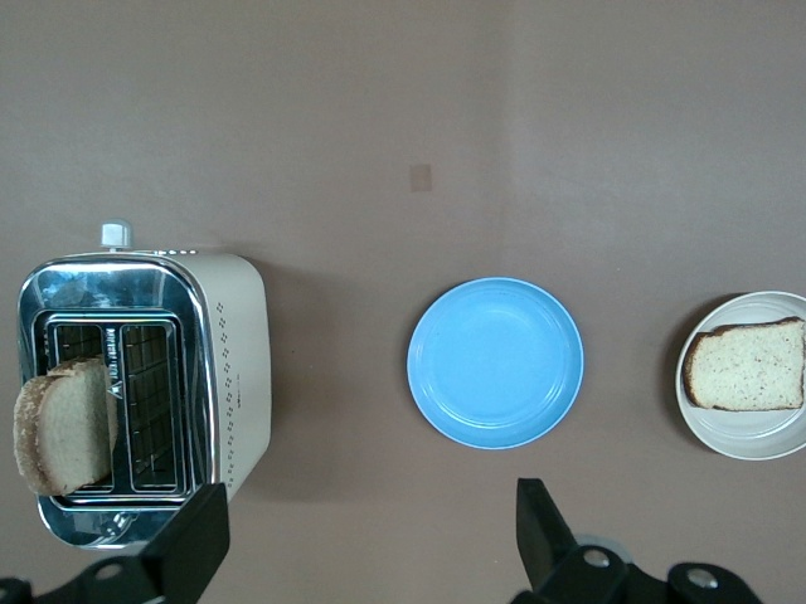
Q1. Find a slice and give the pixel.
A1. [62, 427]

